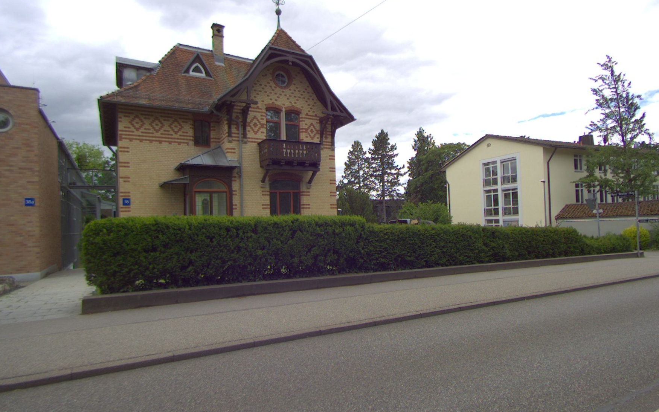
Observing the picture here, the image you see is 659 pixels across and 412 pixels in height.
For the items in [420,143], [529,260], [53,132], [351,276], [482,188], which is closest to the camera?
[351,276]

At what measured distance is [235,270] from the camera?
8362 mm

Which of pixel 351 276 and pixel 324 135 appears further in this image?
pixel 324 135

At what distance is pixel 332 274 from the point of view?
901cm

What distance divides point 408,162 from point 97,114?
6762 cm

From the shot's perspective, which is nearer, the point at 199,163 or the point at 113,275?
the point at 113,275

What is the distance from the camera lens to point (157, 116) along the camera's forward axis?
55.5 ft

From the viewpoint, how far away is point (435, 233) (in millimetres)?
11432

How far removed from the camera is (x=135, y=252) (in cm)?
712

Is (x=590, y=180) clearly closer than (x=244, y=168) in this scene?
No

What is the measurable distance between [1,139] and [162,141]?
5.58 metres

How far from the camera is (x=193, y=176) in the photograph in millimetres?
16119

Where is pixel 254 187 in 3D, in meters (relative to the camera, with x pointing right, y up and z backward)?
(-3.57, 0.86, -17.64)

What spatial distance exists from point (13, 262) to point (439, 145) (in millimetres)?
67480

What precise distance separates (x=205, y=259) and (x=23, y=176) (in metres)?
11.3

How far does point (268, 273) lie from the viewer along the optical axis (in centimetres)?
879

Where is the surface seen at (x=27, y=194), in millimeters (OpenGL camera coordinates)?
(-11719, 411, -14421)

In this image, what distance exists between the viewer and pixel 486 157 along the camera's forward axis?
38.6 metres

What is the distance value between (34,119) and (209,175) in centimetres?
683

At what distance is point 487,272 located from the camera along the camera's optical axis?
411 inches

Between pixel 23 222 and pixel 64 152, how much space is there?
1198 cm

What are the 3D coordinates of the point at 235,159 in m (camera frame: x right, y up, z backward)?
(-4.27, 2.00, -16.82)

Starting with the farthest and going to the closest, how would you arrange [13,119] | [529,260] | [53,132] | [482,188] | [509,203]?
1. [482,188]
2. [509,203]
3. [53,132]
4. [13,119]
5. [529,260]
